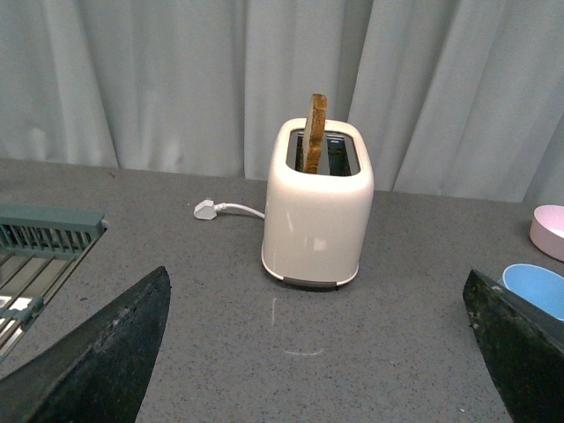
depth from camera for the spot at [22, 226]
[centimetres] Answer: 57.0 centimetres
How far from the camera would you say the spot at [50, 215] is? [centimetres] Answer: 57.0 centimetres
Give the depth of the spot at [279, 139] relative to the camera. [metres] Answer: 0.471 metres
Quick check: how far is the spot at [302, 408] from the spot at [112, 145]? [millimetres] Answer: 608 millimetres
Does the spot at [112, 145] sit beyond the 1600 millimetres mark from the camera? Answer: nope
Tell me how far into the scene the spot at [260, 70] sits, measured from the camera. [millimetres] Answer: 596 millimetres
